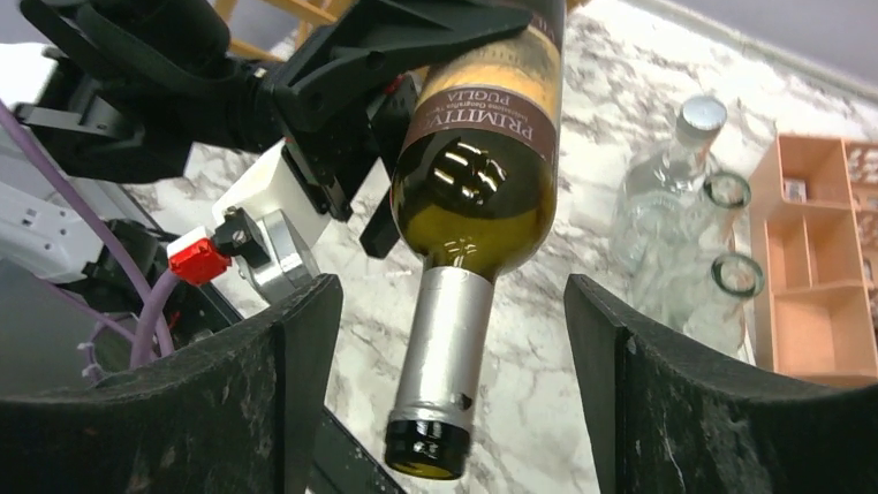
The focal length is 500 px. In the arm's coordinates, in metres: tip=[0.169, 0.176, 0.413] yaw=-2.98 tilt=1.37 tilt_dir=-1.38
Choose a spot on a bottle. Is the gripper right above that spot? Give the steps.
Bottle: at (475, 177)
Where the gripper would land: (467, 313)
Error right in the picture: about 0.003 m
Error up in the picture: about 0.052 m
Picture right, in the arm's axes = (cos(yaw), sin(yaw)) = (cos(-2.98), sin(-2.98)) = (-0.987, -0.161)
Picture up, in the arm's axes = (-sin(yaw), cos(yaw)) = (0.161, -0.987)
Move = error right * picture right + error up * picture up = 0.003 * (-0.987, -0.161) + 0.052 * (0.161, -0.987) = (0.005, -0.052) m
Target = tip + move = (0.169, 0.176) + (0.005, -0.052) = (0.174, 0.124) m
Length of the move = sqrt(0.005^2 + (-0.052)^2) = 0.052 m
Lined up (within 0.02 m)? 0.052 >= 0.02, so no
